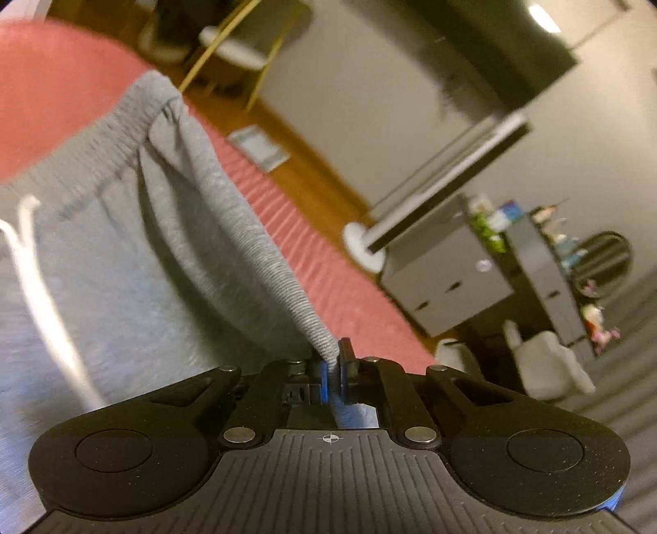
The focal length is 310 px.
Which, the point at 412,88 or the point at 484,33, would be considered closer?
the point at 484,33

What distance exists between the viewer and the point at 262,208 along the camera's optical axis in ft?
1.072

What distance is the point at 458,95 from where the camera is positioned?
1.265 m

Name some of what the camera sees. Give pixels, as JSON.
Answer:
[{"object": "grey knitted sweatpants", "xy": [123, 288]}, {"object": "white drawstring", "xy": [37, 288]}]

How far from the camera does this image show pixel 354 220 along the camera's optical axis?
1.639 metres

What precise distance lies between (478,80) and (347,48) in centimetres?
67.4

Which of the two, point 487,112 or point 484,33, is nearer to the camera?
point 484,33

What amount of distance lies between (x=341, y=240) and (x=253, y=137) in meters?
0.691

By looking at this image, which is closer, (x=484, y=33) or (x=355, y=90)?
(x=484, y=33)

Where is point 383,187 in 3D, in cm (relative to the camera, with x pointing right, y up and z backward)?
(27.9, 47.6, -164.3)

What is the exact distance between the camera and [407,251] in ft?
4.613

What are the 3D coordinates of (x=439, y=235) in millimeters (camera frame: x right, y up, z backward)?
(457, 159, -1255)

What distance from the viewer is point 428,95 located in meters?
1.316

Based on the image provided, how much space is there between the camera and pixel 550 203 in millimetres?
1284

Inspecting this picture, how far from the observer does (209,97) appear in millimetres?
1341

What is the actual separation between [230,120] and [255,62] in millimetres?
328

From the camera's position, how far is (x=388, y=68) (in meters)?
1.289

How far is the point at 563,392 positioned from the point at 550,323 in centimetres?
36.1
